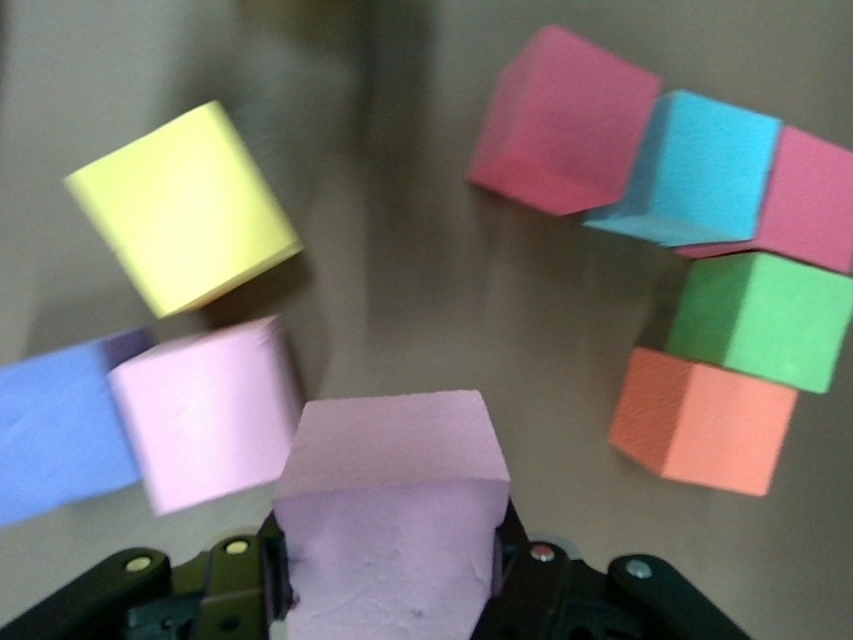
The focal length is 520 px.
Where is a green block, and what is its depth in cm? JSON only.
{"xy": [760, 314], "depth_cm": 25.8}
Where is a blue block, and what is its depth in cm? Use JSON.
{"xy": [700, 174], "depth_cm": 24.1}
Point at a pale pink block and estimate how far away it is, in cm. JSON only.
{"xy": [208, 403], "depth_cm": 20.9}
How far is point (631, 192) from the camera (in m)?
0.256
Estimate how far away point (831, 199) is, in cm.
25.8
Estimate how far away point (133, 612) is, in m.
0.102
